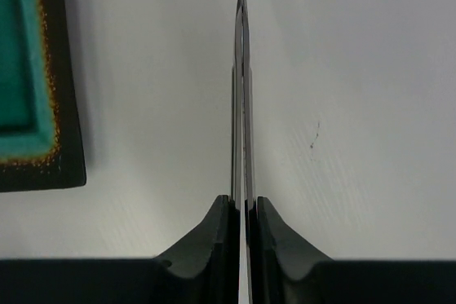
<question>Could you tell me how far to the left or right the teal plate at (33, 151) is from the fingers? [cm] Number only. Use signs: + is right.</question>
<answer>-16.7</answer>
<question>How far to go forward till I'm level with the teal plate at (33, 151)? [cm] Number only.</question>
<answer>8.7</answer>
